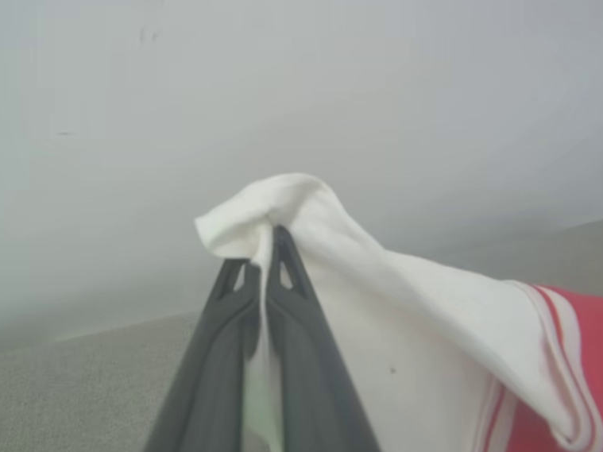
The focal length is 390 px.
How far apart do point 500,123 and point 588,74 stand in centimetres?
13.8

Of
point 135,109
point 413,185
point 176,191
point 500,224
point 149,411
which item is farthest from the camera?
point 500,224

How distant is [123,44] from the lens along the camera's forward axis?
0.370 metres

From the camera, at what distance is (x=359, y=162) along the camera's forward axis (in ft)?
1.734

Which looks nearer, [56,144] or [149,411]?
[149,411]

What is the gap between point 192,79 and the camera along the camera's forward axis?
1.336 ft

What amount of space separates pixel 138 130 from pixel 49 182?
124mm

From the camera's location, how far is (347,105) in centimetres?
47.3

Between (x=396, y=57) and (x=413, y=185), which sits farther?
(x=413, y=185)

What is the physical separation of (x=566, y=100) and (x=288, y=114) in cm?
40.6

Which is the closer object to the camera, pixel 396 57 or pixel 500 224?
pixel 396 57

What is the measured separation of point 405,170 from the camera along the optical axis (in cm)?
55.8

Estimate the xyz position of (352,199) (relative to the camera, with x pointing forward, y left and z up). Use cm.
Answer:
(56.5, -7.2, 3.8)

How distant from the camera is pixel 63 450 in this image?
0.301 metres

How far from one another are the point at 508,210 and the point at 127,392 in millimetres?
623

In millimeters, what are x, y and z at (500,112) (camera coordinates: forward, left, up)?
(540, -272, 157)

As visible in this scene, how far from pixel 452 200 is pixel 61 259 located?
0.573 meters

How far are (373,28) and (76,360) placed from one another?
46.1 centimetres

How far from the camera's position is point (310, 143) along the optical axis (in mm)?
492

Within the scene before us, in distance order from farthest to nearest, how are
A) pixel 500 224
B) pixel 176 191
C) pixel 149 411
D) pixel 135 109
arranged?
pixel 500 224
pixel 176 191
pixel 135 109
pixel 149 411

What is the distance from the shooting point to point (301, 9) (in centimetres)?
39.4

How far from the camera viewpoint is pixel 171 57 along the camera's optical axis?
0.389 metres

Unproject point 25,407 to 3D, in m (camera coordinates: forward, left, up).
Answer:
(0.327, 0.240, -0.159)
